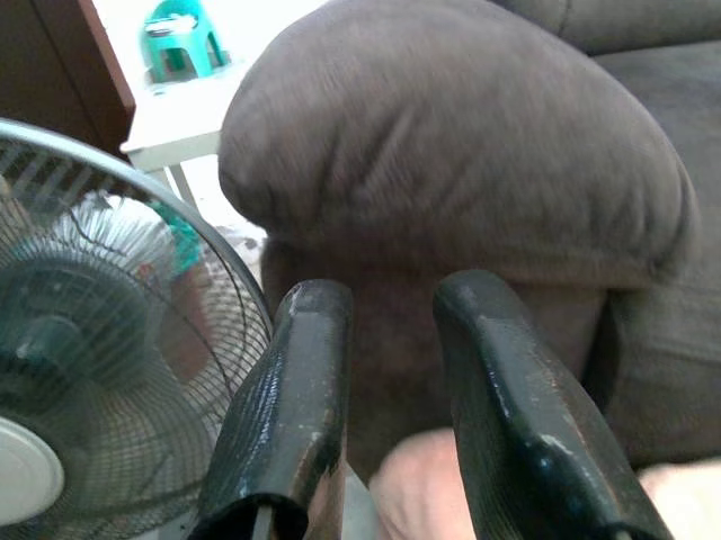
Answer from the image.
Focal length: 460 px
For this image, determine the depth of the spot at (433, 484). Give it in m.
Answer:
0.311 m
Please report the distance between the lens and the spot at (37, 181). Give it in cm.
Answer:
26.4 cm
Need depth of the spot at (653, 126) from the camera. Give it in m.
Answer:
0.220 m
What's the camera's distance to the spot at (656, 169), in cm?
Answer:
21.1 cm
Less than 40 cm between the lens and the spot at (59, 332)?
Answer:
yes
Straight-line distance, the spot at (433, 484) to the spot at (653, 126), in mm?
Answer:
255 mm
